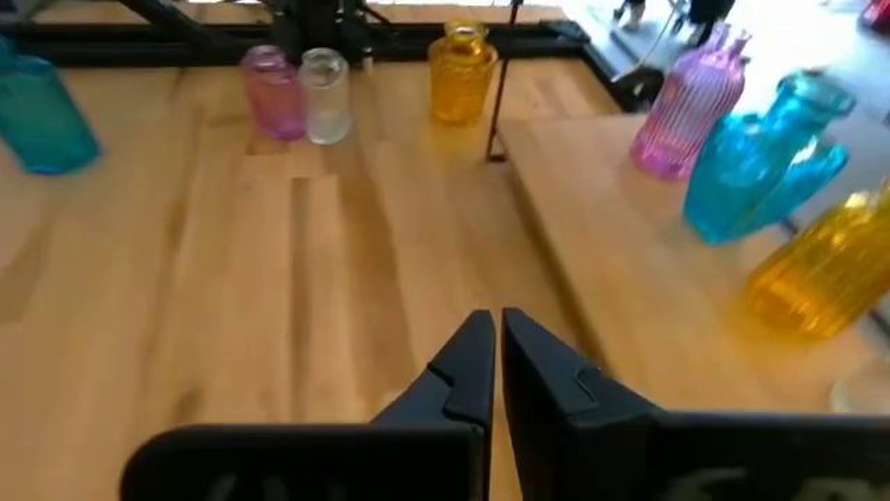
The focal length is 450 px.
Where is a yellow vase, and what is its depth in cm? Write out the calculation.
Location: (462, 54)
Edge pixels: (431, 73), (491, 73)
Apparent size = 491 - 431 = 60 px
True size ~ 6.5 cm
Distance from the camera = focal length * true size / apparent size = 450 * 6.5 / 60 = 48.8 cm
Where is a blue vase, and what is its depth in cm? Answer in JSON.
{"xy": [768, 162], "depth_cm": 30.5}
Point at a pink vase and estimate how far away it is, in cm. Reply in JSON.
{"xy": [700, 95], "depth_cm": 36.7}
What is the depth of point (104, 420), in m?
0.281
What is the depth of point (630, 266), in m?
0.351
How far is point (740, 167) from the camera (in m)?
0.314
